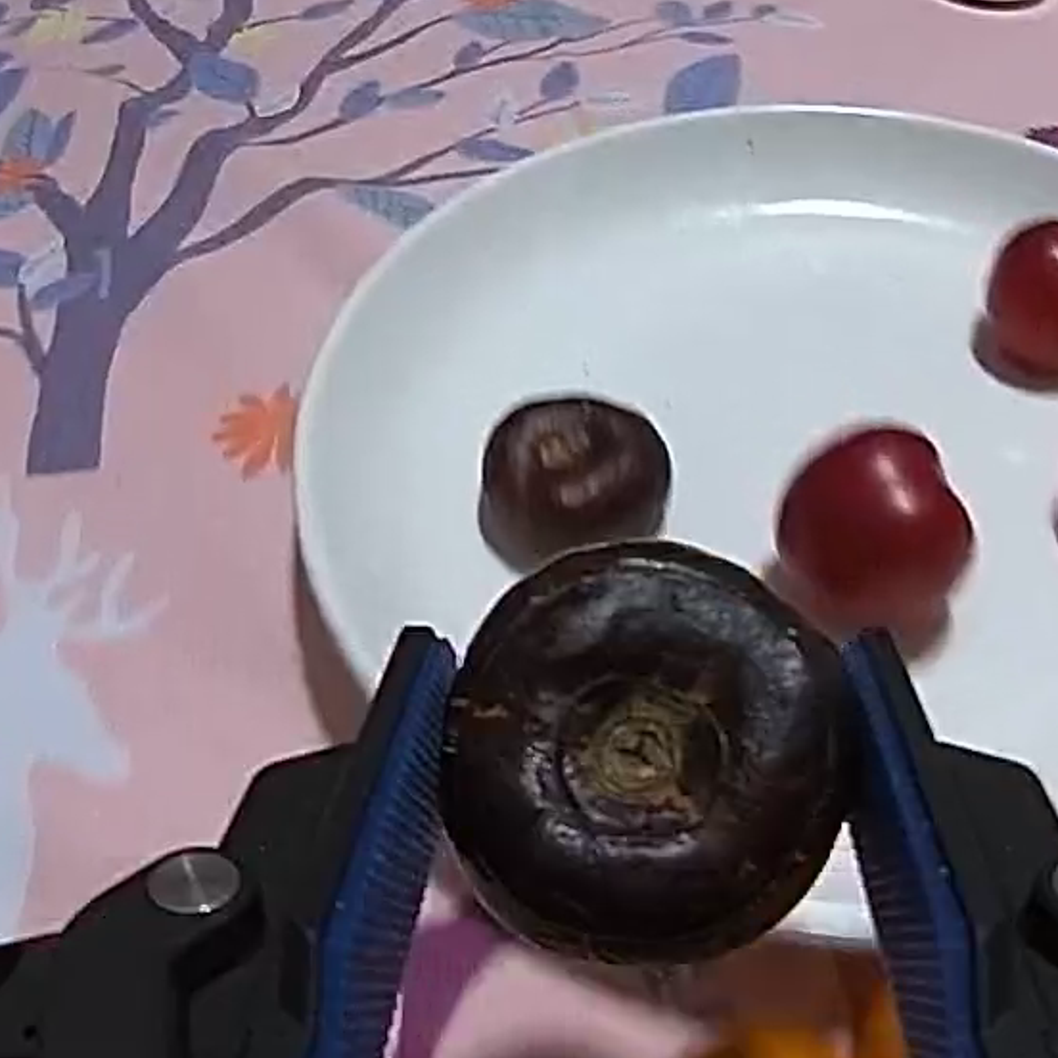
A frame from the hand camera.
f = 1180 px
As the camera sees it, getting the small red fruit near x=1057, y=290 to the dark fruit near x=641, y=721 takes a move of 4.2 inches left, 2.1 inches down and 7.1 inches back.
Pushing the dark fruit near x=641, y=721 to the white plate near x=769, y=280 moves it, in depth from the camera, farther
Relative to the small red fruit near x=1057, y=290, the white plate near x=769, y=280 is on the left in the image.
The way the dark fruit near x=641, y=721 must go, vertically in the frame, to land at the white plate near x=769, y=280 is up.
